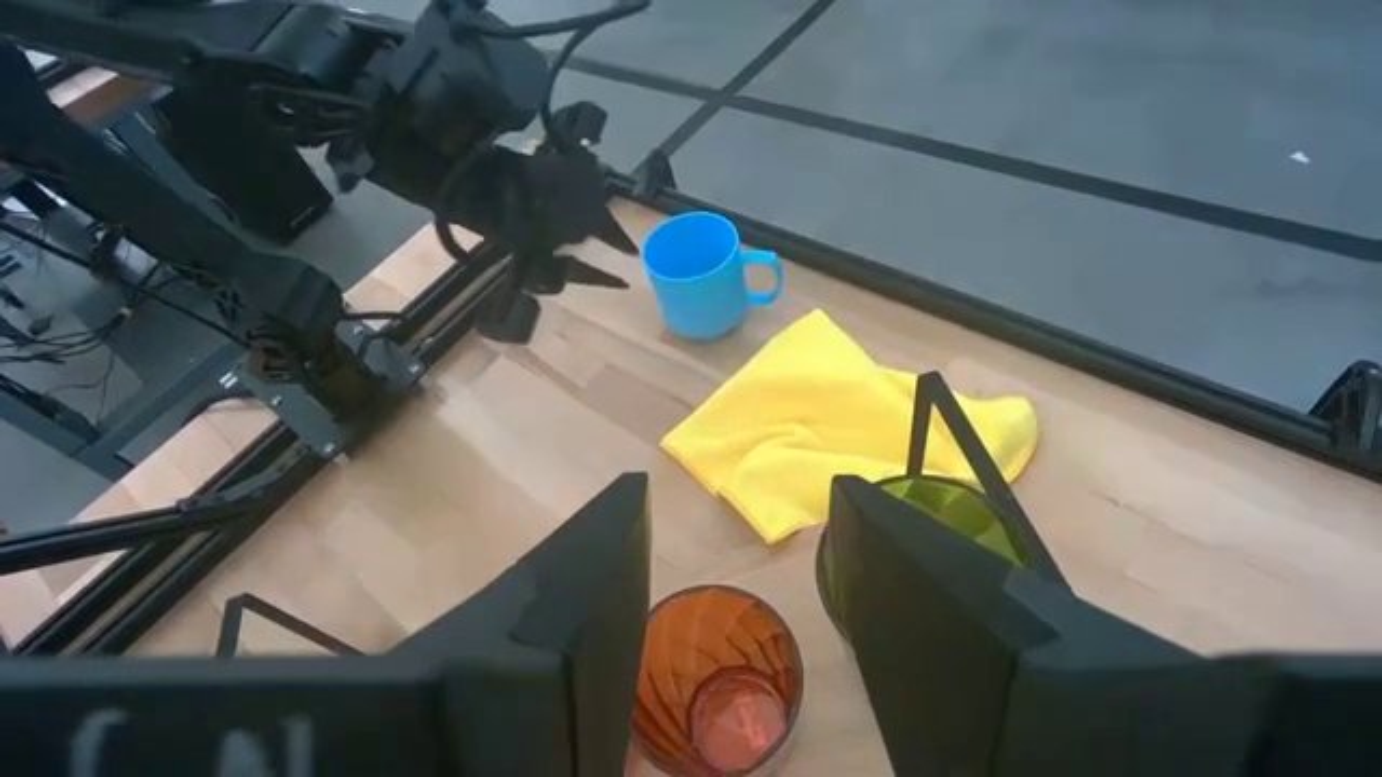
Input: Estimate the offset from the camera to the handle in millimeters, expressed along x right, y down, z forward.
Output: [66, -86, 687]
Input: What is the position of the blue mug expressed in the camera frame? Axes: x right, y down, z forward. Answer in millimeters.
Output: [5, -125, 662]
